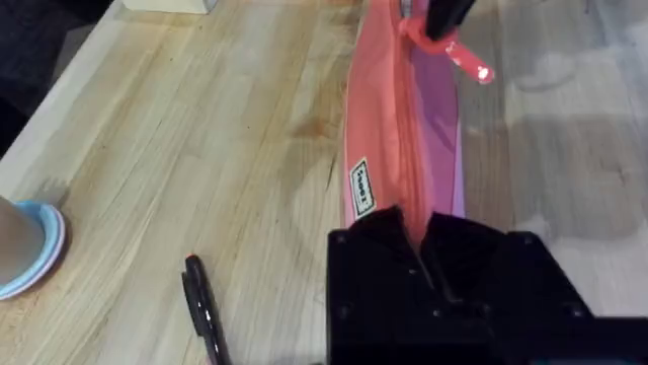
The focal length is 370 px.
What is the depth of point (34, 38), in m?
1.866
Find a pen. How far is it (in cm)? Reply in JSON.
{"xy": [198, 294], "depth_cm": 25.1}
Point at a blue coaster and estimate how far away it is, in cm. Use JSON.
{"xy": [44, 213], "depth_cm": 29.1}
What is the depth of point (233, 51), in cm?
38.6
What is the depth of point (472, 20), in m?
0.366
